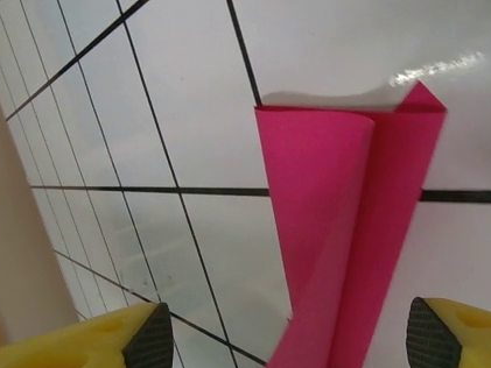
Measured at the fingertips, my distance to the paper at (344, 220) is 58 mm.
